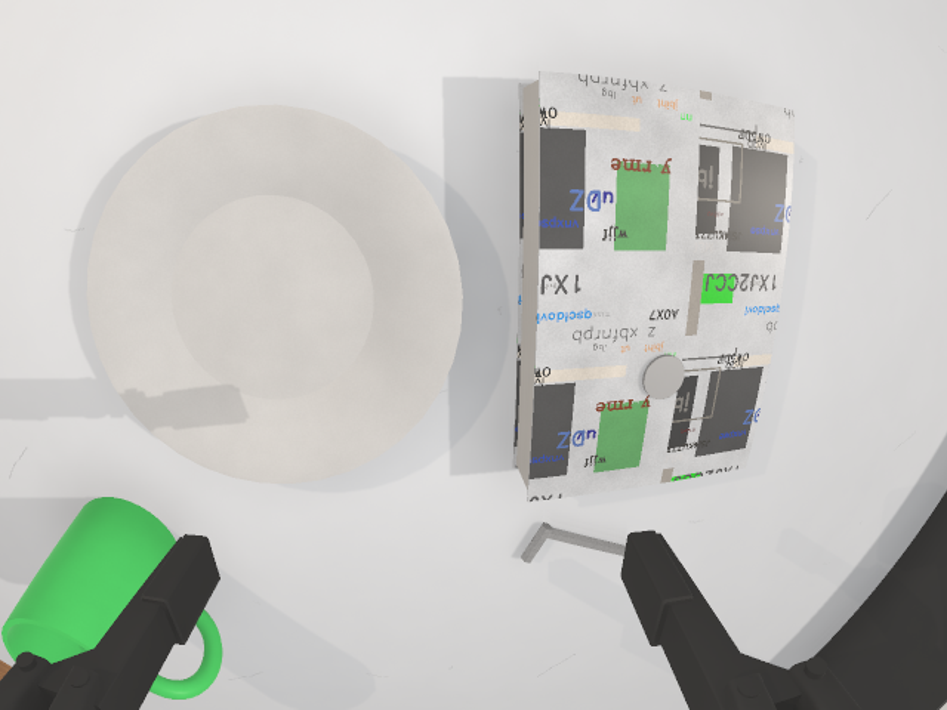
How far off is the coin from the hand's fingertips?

13.8 centimetres

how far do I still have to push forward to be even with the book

9.2 centimetres

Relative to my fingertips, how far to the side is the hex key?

right 7.4 centimetres

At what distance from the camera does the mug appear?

17.6 centimetres

